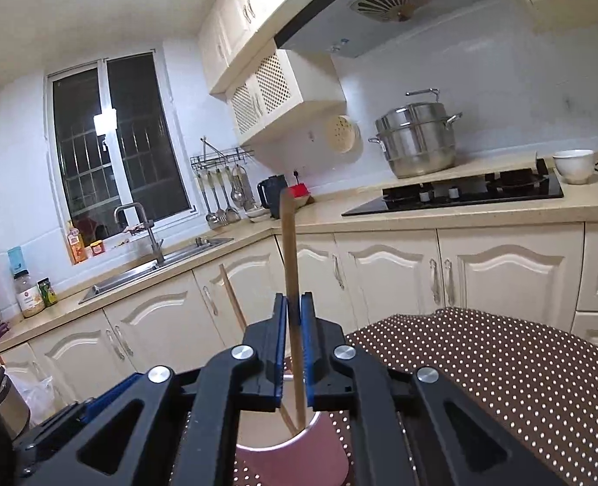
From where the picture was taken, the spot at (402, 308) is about 0.812 m away.
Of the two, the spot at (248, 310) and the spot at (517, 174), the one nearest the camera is the spot at (517, 174).
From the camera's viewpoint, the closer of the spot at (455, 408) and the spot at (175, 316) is the spot at (455, 408).
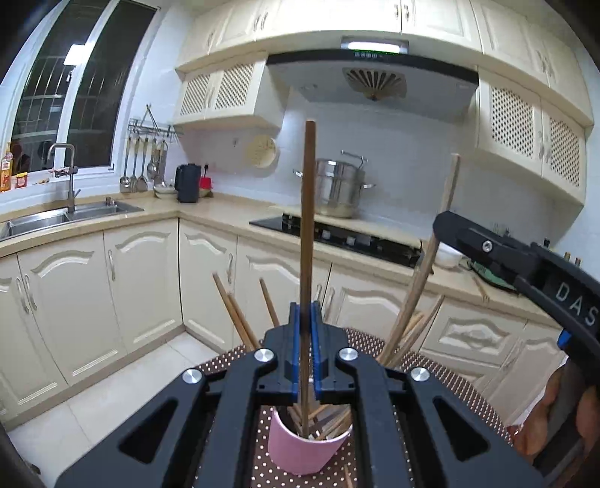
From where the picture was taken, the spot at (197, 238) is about 1.024 m away.
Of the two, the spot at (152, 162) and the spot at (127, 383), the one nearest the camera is the spot at (127, 383).
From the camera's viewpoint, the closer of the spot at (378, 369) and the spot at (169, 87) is the spot at (378, 369).
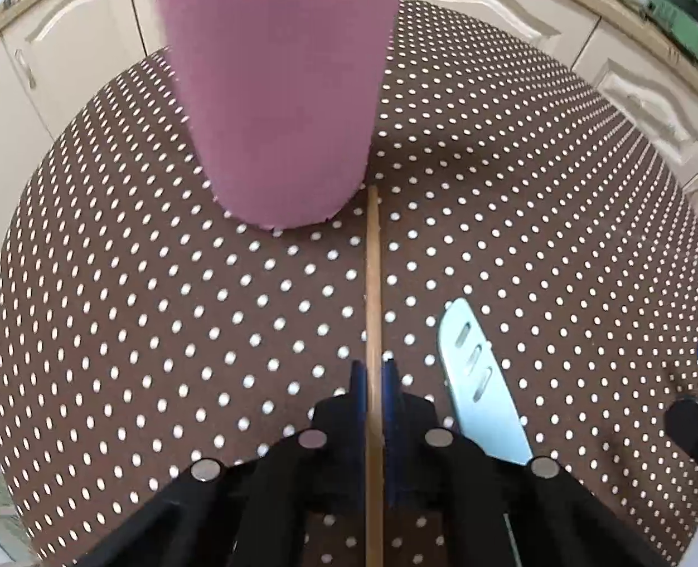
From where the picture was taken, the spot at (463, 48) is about 0.242 m away.
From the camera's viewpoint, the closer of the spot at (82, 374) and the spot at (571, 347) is the spot at (82, 374).
